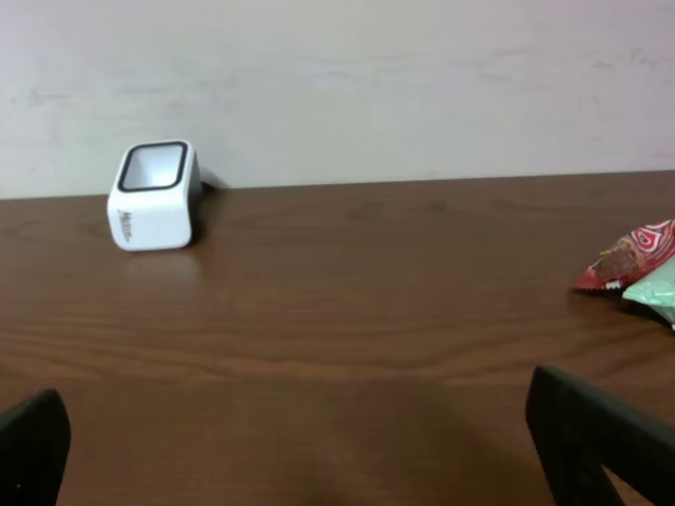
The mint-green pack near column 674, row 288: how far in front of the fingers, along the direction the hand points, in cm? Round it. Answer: 21 cm.
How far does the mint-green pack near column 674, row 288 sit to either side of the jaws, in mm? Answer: 271 mm to the right.
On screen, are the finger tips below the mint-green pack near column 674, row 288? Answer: Yes.
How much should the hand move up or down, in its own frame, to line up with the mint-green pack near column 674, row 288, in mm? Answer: 84 mm down.
